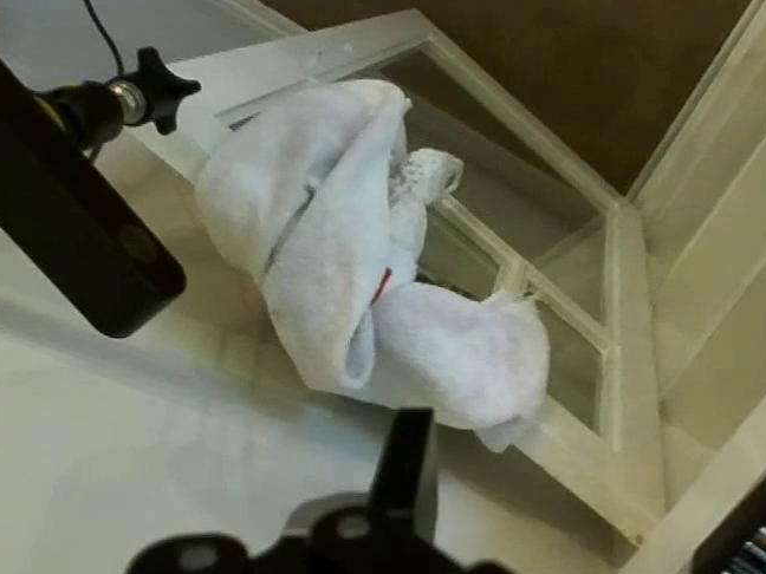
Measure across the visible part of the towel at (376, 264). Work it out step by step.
True size ~ 28.3 cm
Edge pixels: (273, 103), (494, 448)
Size in pixels = sqrt((494 - 273)**2 + (448 - 103)**2) = 410 px
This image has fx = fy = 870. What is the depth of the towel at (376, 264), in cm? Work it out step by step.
Depth = focal length * true size / size in pixels = 870 * 28.3 / 410 = 60.1 cm
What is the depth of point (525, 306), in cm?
63.2
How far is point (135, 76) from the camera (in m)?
0.428
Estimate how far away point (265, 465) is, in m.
0.561
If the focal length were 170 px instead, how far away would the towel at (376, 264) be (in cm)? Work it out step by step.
Depth = focal length * true size / size in pixels = 170 * 28.3 / 410 = 11.7 cm
